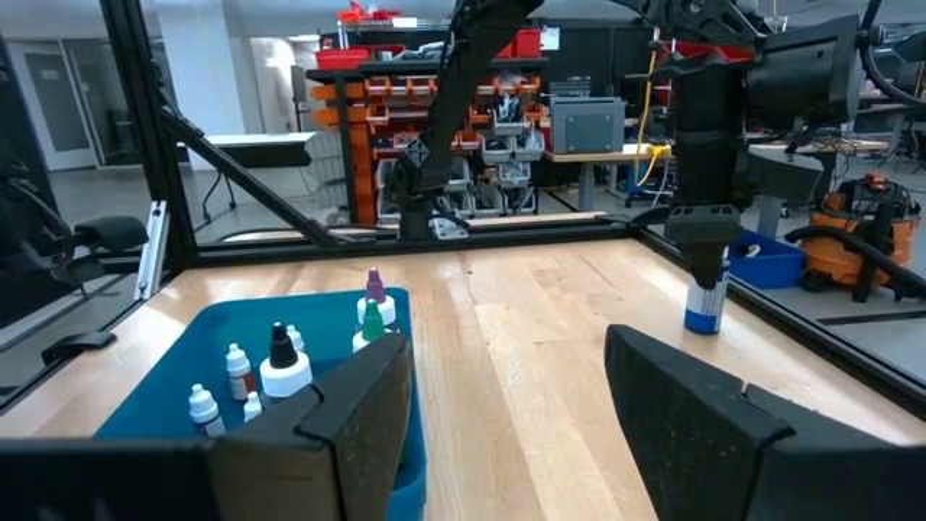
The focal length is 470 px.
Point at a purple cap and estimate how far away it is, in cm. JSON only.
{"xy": [374, 282], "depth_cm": 33.9}
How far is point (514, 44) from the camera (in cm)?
206.0
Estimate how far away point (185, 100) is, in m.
4.033
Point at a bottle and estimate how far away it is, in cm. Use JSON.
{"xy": [204, 407], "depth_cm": 33.1}
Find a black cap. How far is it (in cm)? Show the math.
Location: (284, 356)
Endpoints: (283, 327), (283, 368)
Size in pixels = 368 − 327 = 41 px
Real size ≈ 2.3 cm
Distance = focal length × real size ÷ size in pixels = 470 × 2.3 ÷ 41 = 26.4 cm
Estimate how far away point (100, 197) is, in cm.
384.6
